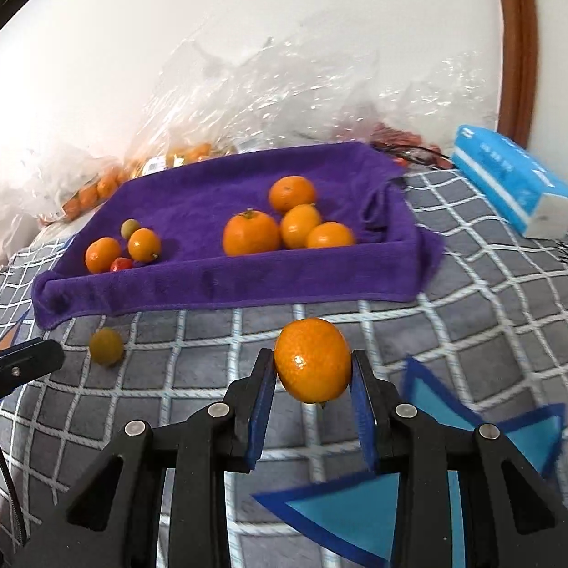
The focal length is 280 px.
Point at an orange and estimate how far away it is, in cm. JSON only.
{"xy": [312, 361], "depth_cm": 10.2}
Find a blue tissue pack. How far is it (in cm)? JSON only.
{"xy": [516, 181], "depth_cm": 20.2}
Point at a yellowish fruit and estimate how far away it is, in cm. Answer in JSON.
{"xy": [106, 345], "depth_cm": 15.0}
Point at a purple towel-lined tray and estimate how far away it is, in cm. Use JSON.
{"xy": [225, 290], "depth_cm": 17.9}
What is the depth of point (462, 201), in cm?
25.0
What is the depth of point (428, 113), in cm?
34.5
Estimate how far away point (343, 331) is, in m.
0.17
